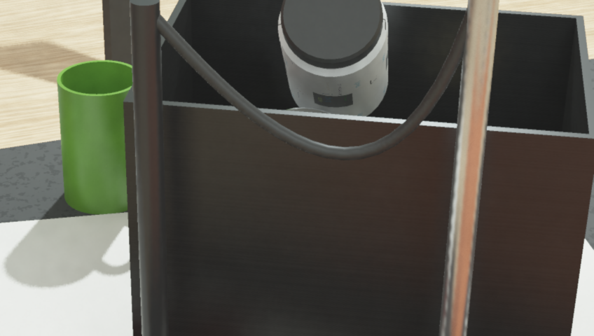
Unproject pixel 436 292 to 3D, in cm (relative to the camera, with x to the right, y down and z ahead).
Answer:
(9.3, 8.3, 93.8)

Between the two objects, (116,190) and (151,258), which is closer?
(151,258)

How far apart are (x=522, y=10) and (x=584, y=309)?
280.6 cm

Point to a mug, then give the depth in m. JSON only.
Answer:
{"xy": [94, 135], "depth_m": 1.170}

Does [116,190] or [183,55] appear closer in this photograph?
[183,55]

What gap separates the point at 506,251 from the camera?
91.6 centimetres

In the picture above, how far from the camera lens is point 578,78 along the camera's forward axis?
3.206ft

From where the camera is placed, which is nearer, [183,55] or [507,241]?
[183,55]

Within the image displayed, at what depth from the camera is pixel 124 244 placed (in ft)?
3.817

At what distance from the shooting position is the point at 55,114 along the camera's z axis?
321.0cm

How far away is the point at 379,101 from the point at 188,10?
0.160 metres

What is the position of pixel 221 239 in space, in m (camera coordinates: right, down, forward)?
(-0.050, 0.048, 0.941)

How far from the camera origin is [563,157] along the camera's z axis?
0.878 metres

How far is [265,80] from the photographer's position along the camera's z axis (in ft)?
3.598

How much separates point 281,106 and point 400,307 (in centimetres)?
22.8

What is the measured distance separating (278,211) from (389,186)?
7.6 cm

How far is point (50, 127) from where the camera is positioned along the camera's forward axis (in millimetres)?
3154

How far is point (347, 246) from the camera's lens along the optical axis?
3.051ft
